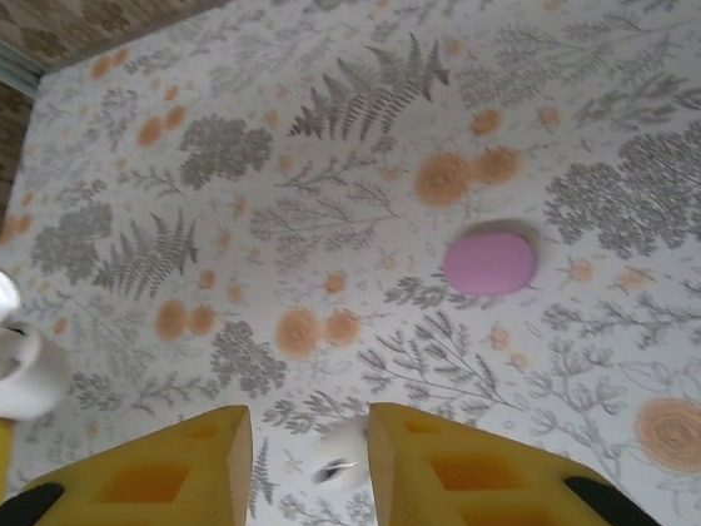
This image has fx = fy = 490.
Input: Does dragging the pink pebble-like case at (491, 264) rightward take it away from the middle of the image?
Options: yes | no
Output: yes
Input: Gust hitting the pink pebble-like case at (491, 264) on its centre-facing side: would it move right or left in the photo?
Options: left | right
Output: right
